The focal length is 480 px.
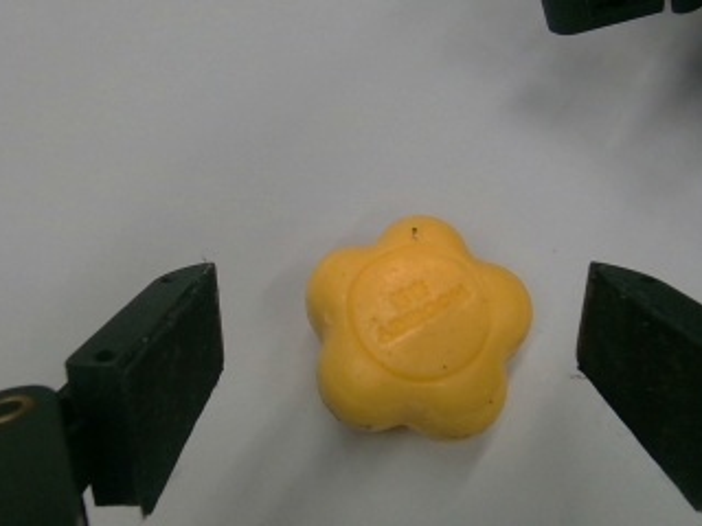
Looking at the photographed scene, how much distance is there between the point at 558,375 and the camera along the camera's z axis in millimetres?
153

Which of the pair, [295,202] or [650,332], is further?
[295,202]

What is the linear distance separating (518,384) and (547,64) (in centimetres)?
14.7

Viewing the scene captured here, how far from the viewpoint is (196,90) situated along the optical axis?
21.0 cm

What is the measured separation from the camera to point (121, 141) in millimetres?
199

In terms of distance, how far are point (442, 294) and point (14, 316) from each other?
14.7cm

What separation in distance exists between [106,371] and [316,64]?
18.5 centimetres

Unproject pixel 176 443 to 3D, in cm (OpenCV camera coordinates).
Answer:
(-2.9, 3.0, 7.8)

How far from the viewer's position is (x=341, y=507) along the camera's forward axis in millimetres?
138

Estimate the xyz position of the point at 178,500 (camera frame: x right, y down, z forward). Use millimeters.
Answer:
(-51, 70, 139)

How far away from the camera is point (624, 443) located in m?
0.144

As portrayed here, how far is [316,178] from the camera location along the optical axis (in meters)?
0.188

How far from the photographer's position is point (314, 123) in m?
0.201

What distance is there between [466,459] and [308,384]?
53 mm

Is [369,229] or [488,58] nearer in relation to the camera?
[369,229]

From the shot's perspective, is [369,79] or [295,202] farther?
[369,79]

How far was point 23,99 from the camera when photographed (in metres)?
0.210
